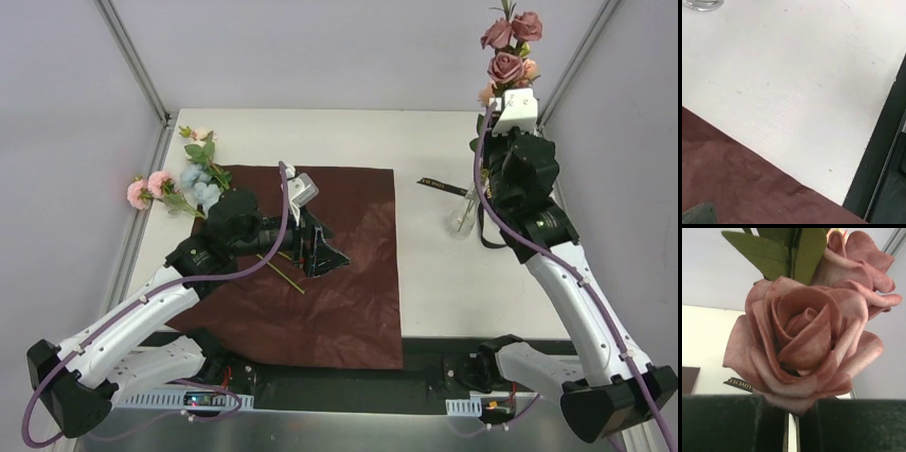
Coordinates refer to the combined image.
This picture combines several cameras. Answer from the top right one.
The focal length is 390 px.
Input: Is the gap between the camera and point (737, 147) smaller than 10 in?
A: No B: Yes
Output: A
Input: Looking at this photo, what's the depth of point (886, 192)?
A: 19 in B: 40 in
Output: A
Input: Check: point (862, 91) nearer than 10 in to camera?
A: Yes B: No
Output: B
